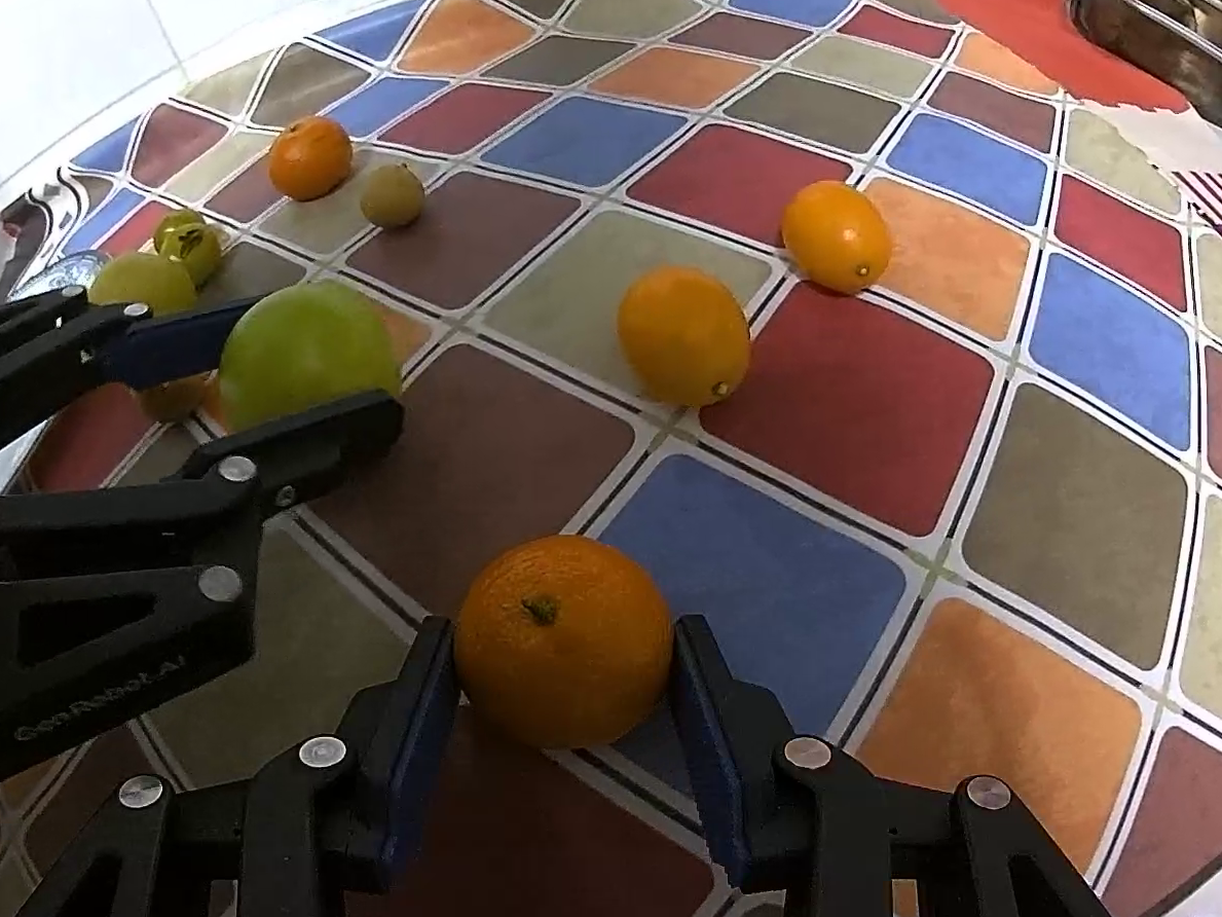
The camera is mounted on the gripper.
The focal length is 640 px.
Edge to edge, how wide is the large orange near <562, 628>?
(1) 1.8 cm
(2) 3.8 cm
(3) 8.2 cm
2
Along the viewing direction, how far away is the big green fruit near <310, 345>?
(1) 14.0 cm
(2) 8.3 cm
1
Give the depth of the large orange near <562, 628> relative to the camera.
(1) 4.4 cm
(2) 10.1 cm
(3) 2.9 cm
(4) 6.6 cm
2
